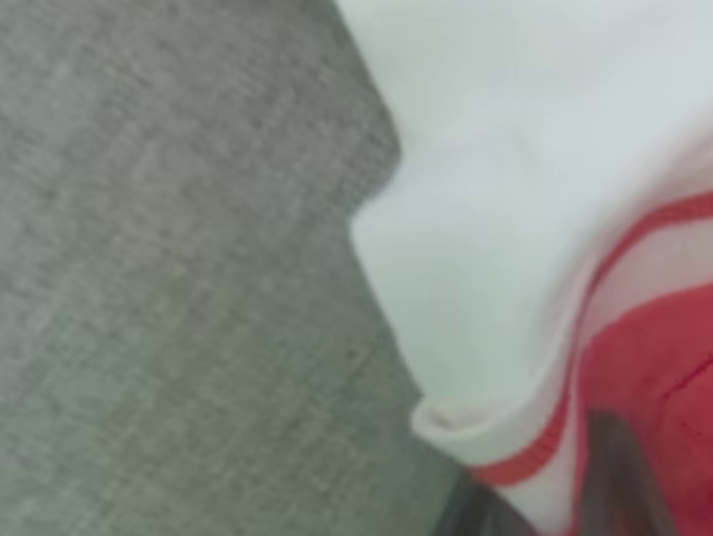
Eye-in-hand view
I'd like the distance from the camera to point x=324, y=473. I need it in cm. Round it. 9
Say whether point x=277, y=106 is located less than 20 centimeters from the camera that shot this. yes
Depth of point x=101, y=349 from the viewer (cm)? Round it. 10
